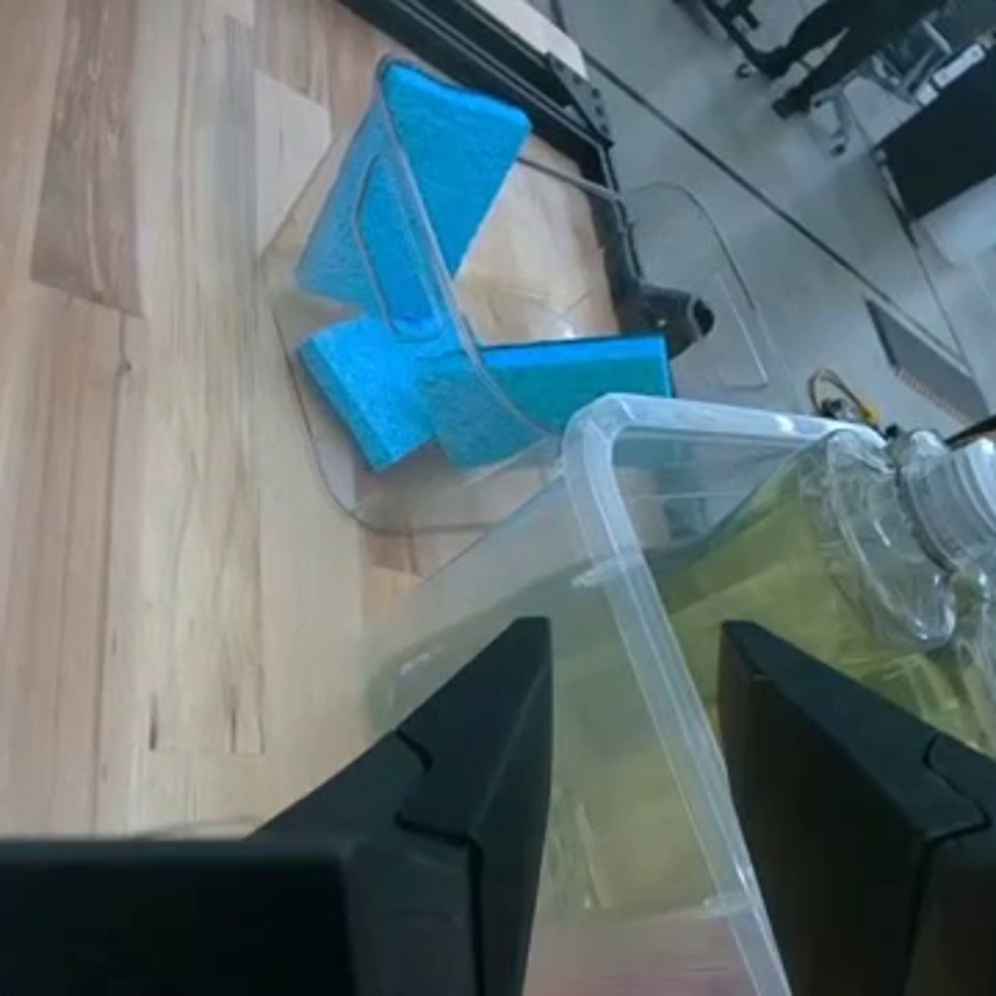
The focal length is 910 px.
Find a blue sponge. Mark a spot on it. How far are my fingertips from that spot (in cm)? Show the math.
Where the fingertips would meet: at (634, 656), depth: about 10.9 cm
Blue sponge: at (460, 128), depth: about 36.6 cm
Ahead = object depth - fingertip depth = 36.6 - 10.9 = 25.7 cm
Right of the fingertips: about -4.5 cm
Down from the fingertips: about -16.9 cm
Distance = sqrt(ahead^2 + right^2 + down^2) = sqrt(25.7^2 + (-4.5)^2 + (-16.9)^2) = 31.1 cm
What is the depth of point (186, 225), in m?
0.372
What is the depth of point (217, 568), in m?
0.314
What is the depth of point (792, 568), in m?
0.248
